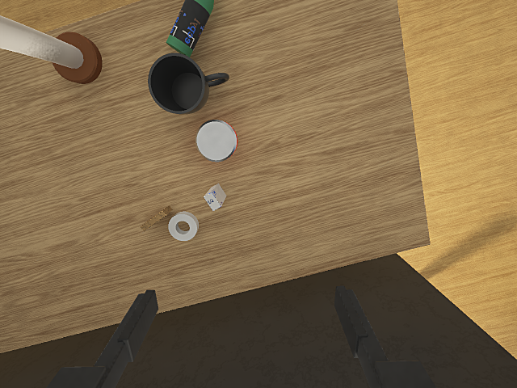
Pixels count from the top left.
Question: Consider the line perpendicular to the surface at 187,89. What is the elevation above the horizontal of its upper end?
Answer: About 90°

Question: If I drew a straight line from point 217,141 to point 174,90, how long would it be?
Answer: About 0.14 metres

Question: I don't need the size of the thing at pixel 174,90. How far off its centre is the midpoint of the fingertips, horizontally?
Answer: About 0.22 metres

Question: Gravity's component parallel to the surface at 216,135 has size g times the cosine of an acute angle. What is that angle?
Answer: About 90°

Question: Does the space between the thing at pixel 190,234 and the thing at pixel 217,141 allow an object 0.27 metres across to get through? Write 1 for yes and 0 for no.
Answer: 0

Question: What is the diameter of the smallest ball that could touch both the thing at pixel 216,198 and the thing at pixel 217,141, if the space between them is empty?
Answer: About 0.05 metres

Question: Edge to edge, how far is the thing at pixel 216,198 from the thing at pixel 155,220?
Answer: About 0.10 metres

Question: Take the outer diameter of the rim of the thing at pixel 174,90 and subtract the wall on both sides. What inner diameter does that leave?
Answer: About 0.09 metres

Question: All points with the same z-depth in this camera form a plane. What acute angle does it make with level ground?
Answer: About 14°

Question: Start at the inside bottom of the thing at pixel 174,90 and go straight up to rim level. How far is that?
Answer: About 0.09 metres

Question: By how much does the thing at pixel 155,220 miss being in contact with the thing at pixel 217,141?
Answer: About 0.14 metres

